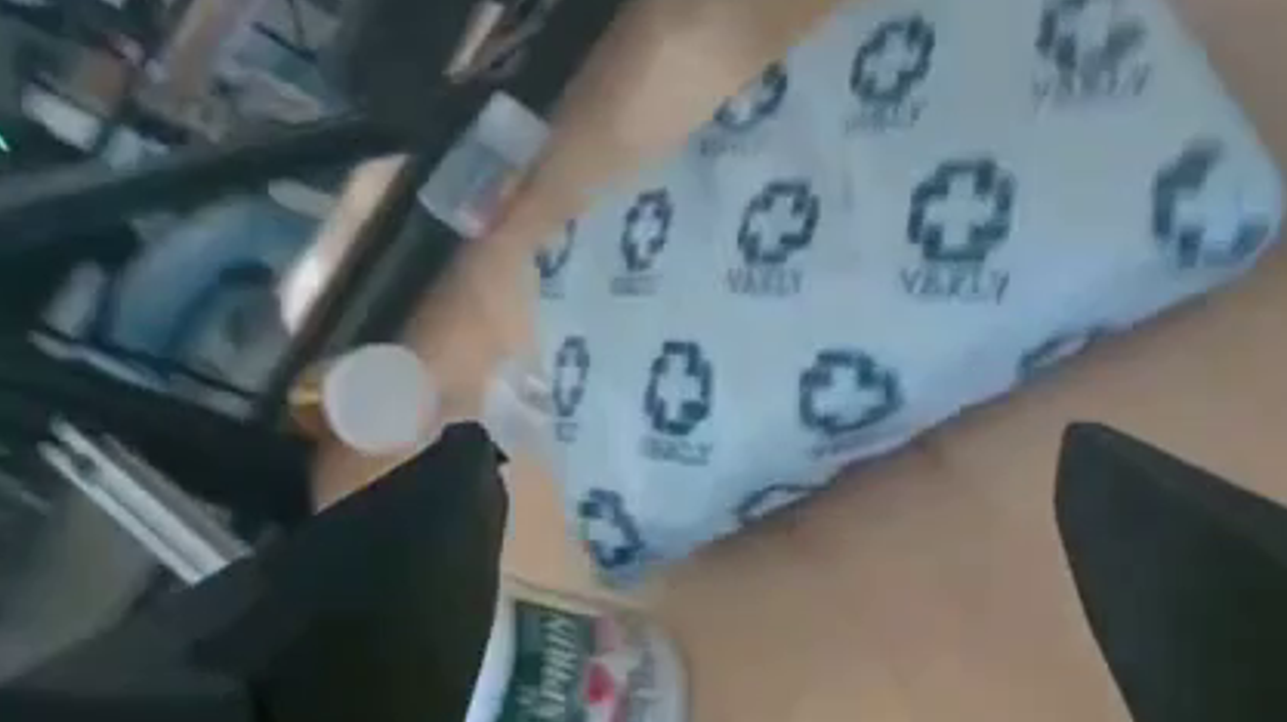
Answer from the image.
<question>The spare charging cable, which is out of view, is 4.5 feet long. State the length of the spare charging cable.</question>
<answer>The spare charging cable is 4.5 feet long.</answer>
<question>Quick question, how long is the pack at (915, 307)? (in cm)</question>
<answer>18.2 cm.</answer>
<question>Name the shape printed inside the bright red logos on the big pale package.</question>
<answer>A cross, but the logos are dark, not red.</answer>
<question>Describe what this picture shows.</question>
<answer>A dark two-fingered gripper is over a tan surface with a pale package printed with dark cross logos, a labelled container and a few small items, beside a dark, cluttered area.</answer>
